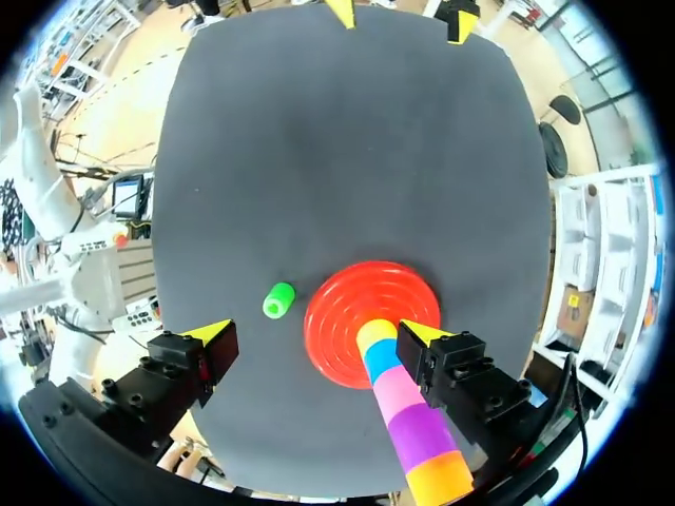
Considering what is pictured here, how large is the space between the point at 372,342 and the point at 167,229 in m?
0.304

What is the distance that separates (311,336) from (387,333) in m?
0.087

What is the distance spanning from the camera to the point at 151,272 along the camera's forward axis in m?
0.443

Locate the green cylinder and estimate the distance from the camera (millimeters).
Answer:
(278, 299), 209 millimeters

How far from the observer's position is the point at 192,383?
0.060 meters

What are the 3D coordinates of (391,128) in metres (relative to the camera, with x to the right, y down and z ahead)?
(0.083, -0.147, 0.240)

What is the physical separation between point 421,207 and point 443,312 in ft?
0.457

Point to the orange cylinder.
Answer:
(441, 480)

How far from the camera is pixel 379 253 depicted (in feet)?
0.826

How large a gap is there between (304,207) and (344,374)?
0.676ft

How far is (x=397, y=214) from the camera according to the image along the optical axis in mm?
248

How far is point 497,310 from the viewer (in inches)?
9.77

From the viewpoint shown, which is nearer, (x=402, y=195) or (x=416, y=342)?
(x=416, y=342)

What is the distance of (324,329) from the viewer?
0.236m

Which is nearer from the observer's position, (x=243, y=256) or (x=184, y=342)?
(x=184, y=342)

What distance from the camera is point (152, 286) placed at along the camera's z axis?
1.457 ft

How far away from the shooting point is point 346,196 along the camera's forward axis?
0.818 feet

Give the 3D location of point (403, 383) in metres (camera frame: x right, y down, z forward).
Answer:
(0.056, 0.098, 0.131)
